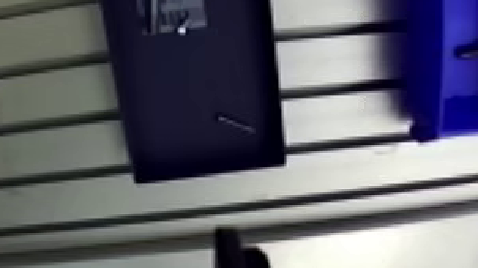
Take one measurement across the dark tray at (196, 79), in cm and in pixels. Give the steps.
Real size ≈ 12.7 cm
Edges: (111, 53), (272, 32)
Size in the image = √((272 - 111)² + (53 - 32)²) = 162 px
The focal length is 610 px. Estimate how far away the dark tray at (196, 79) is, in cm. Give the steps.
Distance from the camera = focal length · real size / size in the image = 610 · 12.7 / 162 = 47.8 cm
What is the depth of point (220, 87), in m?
0.49
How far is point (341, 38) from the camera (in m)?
0.47
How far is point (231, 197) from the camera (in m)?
0.53
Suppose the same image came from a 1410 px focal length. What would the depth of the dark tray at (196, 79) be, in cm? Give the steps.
Distance from the camera = focal length · real size / size in the image = 1410 · 12.7 / 162 = 110.5 cm
